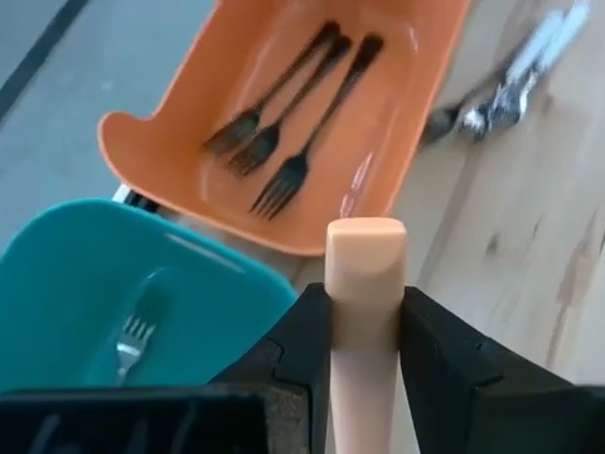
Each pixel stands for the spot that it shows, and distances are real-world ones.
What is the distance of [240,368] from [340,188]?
0.978 ft

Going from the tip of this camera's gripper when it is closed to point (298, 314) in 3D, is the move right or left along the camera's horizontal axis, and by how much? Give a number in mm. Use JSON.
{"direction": "left", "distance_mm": 17}

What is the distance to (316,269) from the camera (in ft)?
1.11

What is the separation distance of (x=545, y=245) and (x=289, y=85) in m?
0.26

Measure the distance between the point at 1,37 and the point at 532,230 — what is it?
1788 millimetres

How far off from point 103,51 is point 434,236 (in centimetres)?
145.7

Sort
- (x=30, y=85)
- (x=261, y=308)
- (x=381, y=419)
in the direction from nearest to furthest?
(x=381, y=419) → (x=261, y=308) → (x=30, y=85)

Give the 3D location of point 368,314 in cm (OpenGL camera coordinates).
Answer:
(1.6, -2.1, -9.7)

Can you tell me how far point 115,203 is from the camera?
23.7 centimetres

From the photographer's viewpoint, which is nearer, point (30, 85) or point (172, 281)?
point (172, 281)

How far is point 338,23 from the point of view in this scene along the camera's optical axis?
0.39m

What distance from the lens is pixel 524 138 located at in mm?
351

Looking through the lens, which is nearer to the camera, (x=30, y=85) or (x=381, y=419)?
(x=381, y=419)

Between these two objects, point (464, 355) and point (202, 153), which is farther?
point (202, 153)

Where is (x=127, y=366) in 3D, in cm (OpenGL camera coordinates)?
(-13.5, -10.8, -32.1)

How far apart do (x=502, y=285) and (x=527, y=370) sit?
0.29m

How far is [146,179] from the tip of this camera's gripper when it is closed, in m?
0.20

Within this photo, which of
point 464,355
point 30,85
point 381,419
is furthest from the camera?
point 30,85

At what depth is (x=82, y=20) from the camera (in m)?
1.45

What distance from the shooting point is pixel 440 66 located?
246mm

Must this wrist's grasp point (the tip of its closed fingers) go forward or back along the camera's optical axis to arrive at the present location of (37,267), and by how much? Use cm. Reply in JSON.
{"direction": "forward", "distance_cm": 14.6}

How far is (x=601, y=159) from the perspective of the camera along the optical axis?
341 mm

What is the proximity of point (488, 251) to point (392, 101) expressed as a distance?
0.515ft

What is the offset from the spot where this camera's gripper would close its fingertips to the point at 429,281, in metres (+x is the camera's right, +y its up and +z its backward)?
(0.088, -0.025, -0.220)

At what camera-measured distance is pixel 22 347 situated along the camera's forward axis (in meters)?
0.27

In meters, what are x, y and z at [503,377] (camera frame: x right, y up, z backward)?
(0.030, -0.022, -0.059)

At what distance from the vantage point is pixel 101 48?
1.42m
